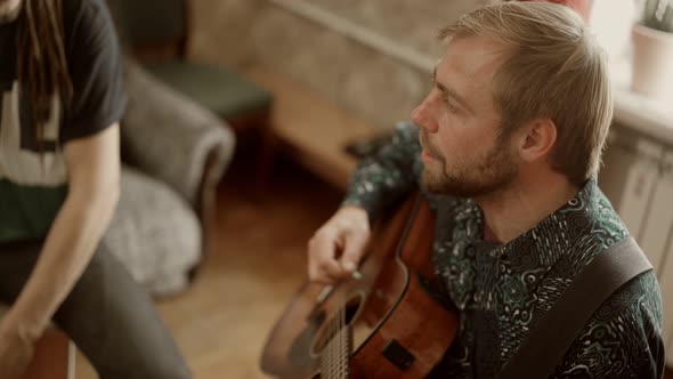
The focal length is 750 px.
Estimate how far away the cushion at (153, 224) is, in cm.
219.5
